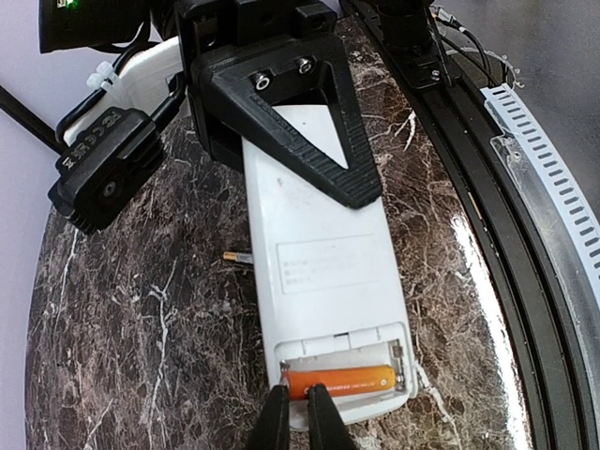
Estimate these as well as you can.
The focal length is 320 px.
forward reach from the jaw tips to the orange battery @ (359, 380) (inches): 0.4
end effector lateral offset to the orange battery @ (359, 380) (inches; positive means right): 0.8
